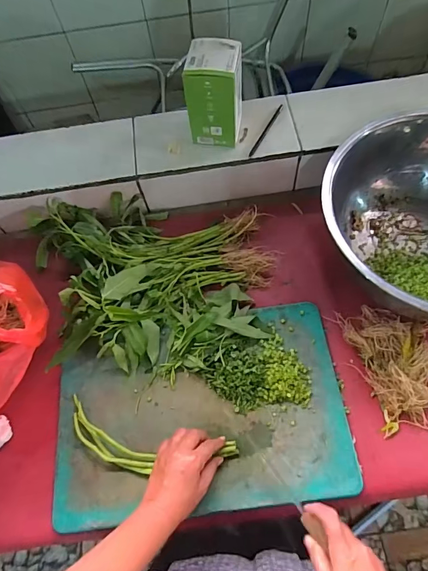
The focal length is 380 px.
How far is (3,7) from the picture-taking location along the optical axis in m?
1.346

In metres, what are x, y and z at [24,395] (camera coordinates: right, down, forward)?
(-0.317, 0.184, 0.639)

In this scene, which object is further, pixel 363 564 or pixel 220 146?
pixel 220 146

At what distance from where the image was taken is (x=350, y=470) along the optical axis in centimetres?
55.1

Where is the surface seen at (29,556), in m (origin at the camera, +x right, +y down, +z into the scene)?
(-0.545, 0.799, 1.129)

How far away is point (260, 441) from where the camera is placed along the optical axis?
1.882ft

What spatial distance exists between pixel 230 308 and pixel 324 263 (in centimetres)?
20.3

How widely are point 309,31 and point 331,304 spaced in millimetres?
1309

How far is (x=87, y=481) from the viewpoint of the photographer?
1.864ft

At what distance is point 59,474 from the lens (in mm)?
573

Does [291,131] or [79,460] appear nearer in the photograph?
[79,460]

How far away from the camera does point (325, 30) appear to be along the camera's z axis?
149.0 centimetres

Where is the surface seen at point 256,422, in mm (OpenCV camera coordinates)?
(65, 209, 585)

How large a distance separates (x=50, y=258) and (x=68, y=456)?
0.374 meters

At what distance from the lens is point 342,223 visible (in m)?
0.709

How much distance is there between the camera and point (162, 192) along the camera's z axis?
769 mm

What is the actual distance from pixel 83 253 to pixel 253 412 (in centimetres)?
42.4

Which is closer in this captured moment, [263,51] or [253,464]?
[253,464]

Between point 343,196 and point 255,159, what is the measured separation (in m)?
0.169

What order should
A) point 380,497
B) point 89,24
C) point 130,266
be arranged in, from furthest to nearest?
point 89,24
point 130,266
point 380,497

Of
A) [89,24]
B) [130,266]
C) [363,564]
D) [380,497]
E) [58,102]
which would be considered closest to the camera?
[363,564]

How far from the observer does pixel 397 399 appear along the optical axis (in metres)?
0.580

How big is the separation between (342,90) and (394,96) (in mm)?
95
